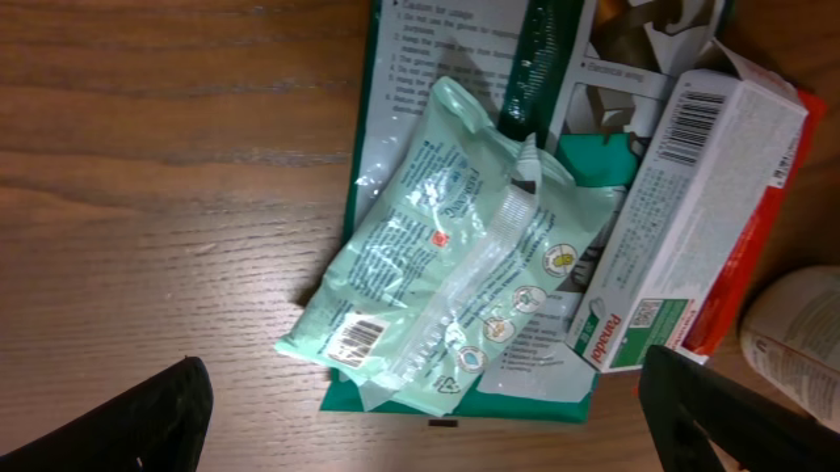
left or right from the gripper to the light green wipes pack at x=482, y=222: Right
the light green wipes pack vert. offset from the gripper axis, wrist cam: 1.3 cm up
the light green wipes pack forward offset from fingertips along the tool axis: 6.6 cm
